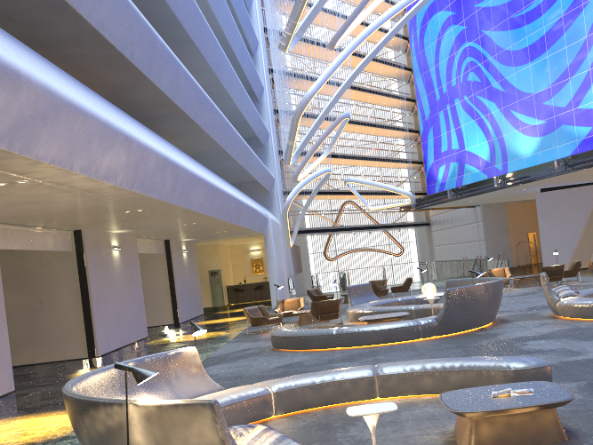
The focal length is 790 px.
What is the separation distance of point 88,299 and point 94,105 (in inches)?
416

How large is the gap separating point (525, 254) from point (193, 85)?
115 feet

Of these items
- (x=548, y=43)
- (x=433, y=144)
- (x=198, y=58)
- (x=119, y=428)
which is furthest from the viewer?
(x=433, y=144)

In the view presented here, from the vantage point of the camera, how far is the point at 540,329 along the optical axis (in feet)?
50.3

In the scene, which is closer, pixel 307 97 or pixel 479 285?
pixel 479 285

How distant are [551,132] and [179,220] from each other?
18.4 meters

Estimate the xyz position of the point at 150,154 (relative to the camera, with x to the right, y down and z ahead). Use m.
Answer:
(-2.61, -1.20, 14.37)

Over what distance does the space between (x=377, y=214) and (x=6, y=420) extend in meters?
47.9

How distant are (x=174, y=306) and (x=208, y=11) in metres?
11.6

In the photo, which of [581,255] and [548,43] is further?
[581,255]

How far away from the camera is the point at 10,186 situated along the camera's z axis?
11.6m

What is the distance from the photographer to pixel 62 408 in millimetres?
12691

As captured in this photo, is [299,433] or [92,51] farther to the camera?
[92,51]

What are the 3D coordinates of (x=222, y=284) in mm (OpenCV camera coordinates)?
(-4136, 3514, 44482)

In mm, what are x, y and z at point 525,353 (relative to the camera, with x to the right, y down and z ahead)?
(3683, 2096, 12398)

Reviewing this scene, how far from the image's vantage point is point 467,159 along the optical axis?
1624 inches

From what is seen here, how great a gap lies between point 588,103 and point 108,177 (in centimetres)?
2371

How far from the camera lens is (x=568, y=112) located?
32.2 m

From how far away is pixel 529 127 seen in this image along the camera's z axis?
115 feet

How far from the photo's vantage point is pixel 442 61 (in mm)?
43093

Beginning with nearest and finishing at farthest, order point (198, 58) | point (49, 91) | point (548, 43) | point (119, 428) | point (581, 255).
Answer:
point (119, 428)
point (49, 91)
point (198, 58)
point (548, 43)
point (581, 255)

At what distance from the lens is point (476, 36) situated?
39.1 meters

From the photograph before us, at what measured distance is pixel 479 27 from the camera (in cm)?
3875
